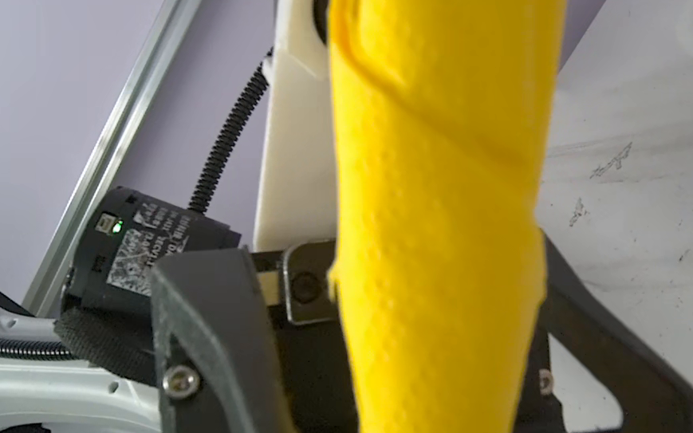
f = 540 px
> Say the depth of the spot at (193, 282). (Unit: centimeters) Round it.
11
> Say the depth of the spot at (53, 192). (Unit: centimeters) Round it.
64
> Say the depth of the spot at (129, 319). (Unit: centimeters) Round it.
21
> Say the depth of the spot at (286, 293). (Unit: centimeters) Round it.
14
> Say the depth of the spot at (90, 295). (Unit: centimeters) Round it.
21
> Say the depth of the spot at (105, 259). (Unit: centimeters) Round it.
21
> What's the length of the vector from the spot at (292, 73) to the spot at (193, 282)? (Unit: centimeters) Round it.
6
